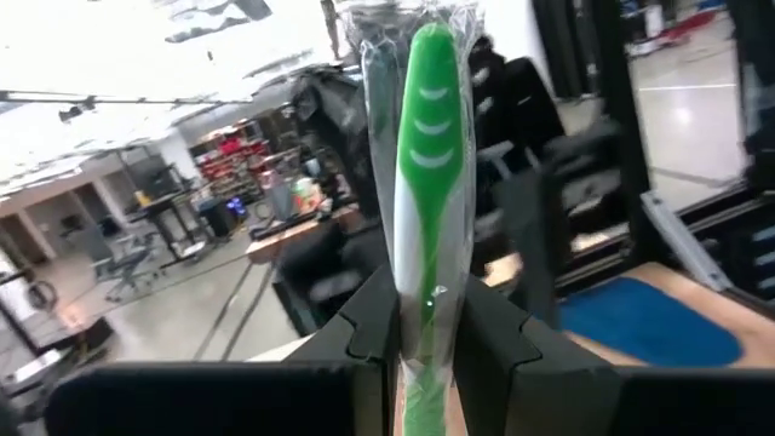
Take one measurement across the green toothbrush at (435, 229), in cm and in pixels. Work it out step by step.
True size ≈ 1.5 cm
Edges: (394, 229), (464, 229)
Size in the image = 464 - 394 = 70 px
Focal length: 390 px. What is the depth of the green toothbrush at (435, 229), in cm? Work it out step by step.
Depth = focal length × true size / size in the image = 390 × 1.5 / 70 = 8.4 cm
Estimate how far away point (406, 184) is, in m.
0.078
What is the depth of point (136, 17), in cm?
461.1
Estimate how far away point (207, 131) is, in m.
5.243
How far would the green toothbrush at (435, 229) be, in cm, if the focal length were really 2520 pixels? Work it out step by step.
Depth = focal length × true size / size in the image = 2520 × 1.5 / 70 = 54.0 cm
